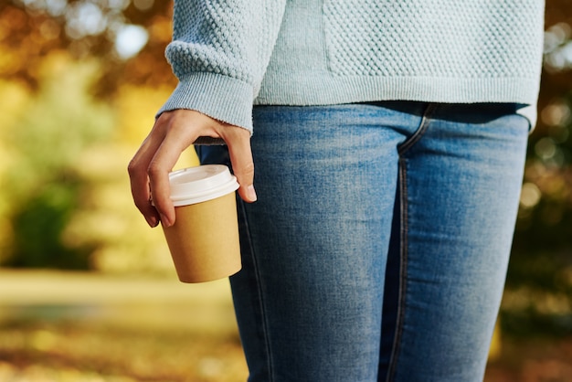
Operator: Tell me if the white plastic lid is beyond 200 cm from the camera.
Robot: nope
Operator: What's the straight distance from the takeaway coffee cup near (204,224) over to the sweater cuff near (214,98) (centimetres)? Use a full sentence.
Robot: The estimated distance from the sweater cuff near (214,98) to the takeaway coffee cup near (204,224) is 11.6 cm.
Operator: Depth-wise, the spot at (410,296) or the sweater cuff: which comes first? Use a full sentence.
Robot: The nearer to the camera, of the spot at (410,296) and the sweater cuff, is the sweater cuff.
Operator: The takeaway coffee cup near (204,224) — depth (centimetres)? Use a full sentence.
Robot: Measured from the camera, the takeaway coffee cup near (204,224) is 86.6 cm away.
